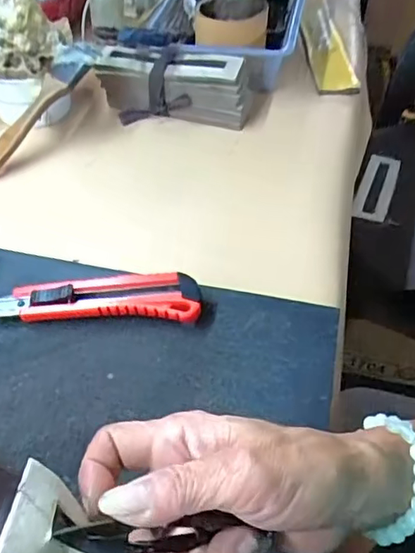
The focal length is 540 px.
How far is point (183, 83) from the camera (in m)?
0.551
